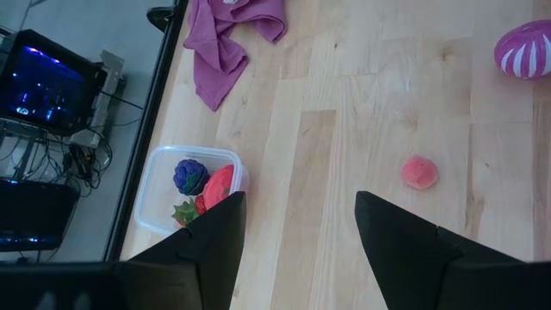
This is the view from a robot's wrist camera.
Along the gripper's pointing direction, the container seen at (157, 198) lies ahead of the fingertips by 277 millimeters.
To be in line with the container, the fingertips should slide 193 millimeters to the left.
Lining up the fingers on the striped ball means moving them 193 millimeters to the right and 63 millimeters up.
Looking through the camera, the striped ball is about 229 millimeters away.
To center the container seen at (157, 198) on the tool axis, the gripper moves 193 millimeters to the left and 146 millimeters down.
